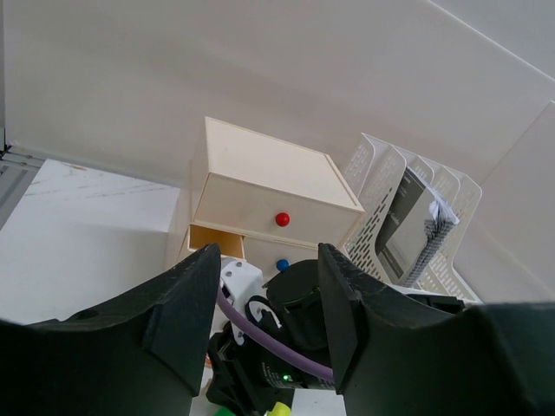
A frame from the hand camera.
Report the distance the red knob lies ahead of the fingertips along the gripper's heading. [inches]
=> 7.7
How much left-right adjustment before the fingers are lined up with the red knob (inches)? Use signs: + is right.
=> 0.4
